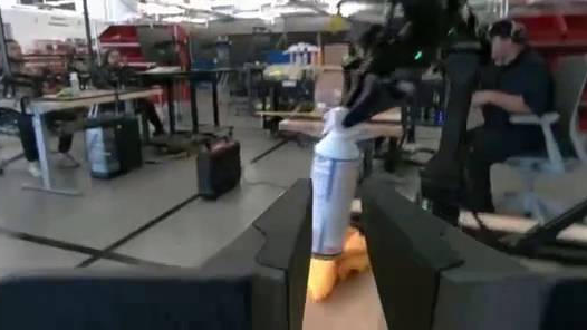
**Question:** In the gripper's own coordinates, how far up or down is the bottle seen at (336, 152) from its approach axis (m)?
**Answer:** 0.13 down

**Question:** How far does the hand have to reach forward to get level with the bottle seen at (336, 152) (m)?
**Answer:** 0.34

